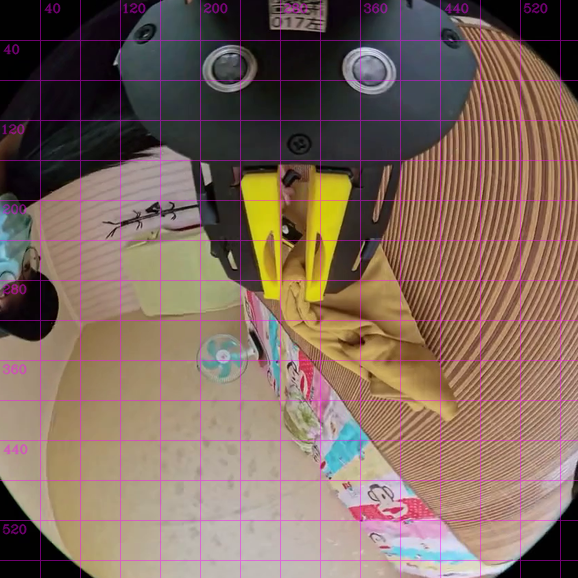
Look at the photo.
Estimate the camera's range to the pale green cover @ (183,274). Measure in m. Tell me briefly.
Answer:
Somewhere near 2.26 metres.
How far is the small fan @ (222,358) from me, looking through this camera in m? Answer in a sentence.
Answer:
The small fan @ (222,358) sits about 1.53 metres away.
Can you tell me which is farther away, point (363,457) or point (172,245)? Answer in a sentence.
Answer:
Point (172,245) is more distant.
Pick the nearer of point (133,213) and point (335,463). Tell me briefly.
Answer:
Should be point (335,463).
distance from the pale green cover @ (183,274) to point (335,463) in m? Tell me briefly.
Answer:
Straight line: 2.46 metres.
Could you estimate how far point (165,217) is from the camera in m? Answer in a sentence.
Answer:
That's 2.12 metres.
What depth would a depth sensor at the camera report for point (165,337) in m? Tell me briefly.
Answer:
Estimated at 2.09 metres.
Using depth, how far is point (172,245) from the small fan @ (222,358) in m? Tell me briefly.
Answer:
Approximately 1.53 metres.
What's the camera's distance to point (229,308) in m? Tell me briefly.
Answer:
Estimated at 2.58 metres.
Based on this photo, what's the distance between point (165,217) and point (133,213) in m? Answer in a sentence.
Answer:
They're about 0.44 metres apart.
